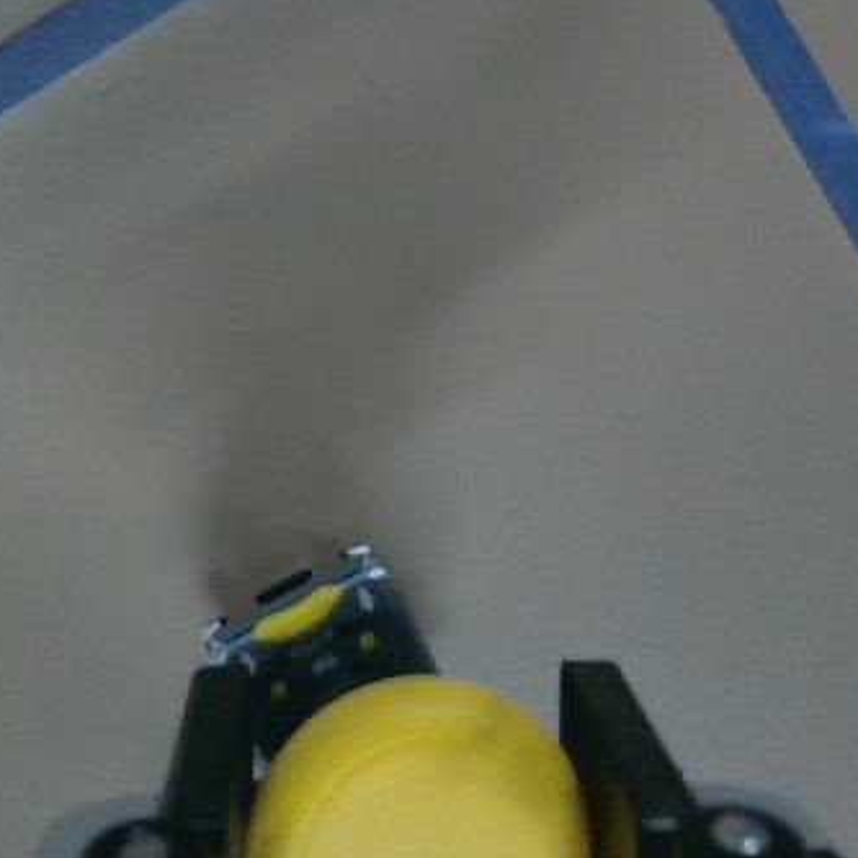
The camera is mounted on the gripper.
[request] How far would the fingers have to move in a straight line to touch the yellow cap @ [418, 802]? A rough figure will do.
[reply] Around 1 in.
